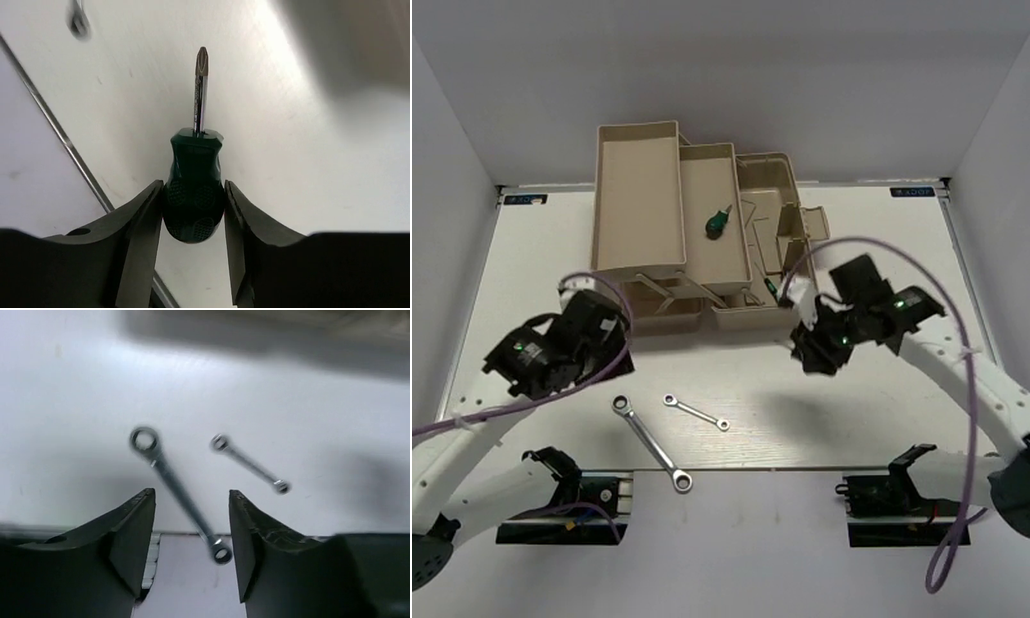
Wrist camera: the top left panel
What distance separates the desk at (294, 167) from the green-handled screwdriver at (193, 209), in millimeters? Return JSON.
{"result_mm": 175}
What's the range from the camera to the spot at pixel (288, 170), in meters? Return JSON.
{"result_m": 0.266}
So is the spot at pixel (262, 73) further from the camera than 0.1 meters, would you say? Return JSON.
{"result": true}
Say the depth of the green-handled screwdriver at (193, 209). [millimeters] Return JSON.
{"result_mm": 122}
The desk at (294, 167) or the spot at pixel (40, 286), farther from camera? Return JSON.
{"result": "desk at (294, 167)"}
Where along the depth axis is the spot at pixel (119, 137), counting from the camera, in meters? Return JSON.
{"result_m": 0.275}
